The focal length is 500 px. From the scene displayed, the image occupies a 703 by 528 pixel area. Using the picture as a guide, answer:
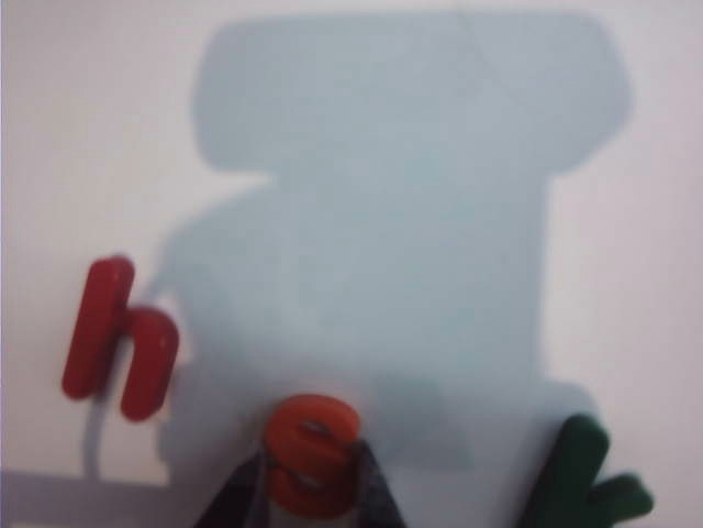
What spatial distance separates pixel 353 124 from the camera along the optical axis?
0.276 feet

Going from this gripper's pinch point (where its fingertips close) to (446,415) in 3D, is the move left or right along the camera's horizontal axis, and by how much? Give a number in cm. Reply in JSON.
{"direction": "right", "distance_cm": 2.5}

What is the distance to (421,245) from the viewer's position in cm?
8.5

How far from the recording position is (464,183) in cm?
8.3

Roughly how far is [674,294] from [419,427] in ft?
0.157

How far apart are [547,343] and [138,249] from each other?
7.4 centimetres

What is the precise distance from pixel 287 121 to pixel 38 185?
0.158ft

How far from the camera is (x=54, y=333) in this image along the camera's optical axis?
9.6 cm

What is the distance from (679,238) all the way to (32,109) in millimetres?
113

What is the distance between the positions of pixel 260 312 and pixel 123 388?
3.1cm

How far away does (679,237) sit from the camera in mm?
80

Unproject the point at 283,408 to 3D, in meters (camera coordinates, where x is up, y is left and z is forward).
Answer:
(-0.026, 0.013, 0.090)

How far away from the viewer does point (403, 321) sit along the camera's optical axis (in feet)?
0.287

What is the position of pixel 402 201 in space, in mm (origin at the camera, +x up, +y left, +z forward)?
(10, -8, 85)

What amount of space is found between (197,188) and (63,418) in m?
0.053

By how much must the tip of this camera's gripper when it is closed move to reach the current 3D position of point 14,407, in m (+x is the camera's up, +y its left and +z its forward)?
(0.009, 0.059, 0.003)

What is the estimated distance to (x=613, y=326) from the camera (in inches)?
3.28

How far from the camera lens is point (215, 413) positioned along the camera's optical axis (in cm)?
9.4

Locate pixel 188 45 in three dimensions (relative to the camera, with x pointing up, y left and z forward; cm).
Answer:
(3.7, 2.9, 8.6)

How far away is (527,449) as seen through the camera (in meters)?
0.088

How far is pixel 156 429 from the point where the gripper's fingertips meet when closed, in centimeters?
3.0
